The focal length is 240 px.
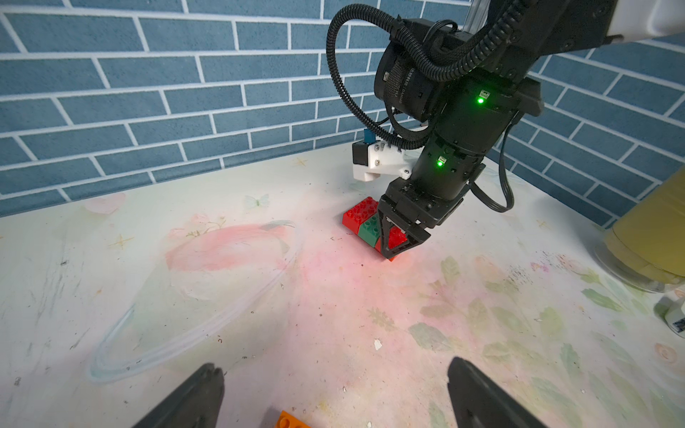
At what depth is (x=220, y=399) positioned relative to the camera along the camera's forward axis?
0.09 meters

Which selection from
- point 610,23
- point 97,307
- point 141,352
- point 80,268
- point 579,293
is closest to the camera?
point 610,23

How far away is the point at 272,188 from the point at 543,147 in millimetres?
618

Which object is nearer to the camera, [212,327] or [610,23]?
[610,23]

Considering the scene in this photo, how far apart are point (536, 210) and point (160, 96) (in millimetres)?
702

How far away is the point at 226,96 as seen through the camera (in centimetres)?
41.0

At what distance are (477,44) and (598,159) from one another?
53.7cm

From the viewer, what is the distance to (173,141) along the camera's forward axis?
411mm

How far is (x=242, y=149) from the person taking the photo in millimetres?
484

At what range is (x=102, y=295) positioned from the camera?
279 millimetres

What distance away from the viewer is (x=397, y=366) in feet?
0.86

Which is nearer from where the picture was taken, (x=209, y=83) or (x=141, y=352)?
(x=141, y=352)

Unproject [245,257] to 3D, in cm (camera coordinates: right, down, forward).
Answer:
(-12.3, 3.7, 33.2)

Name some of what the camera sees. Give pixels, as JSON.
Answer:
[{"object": "orange brick", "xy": [292, 420]}]

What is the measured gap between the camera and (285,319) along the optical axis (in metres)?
0.28

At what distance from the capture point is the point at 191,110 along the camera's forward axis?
397 millimetres

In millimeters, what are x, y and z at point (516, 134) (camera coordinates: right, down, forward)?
(451, -218, 593)

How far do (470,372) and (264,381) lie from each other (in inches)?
8.64
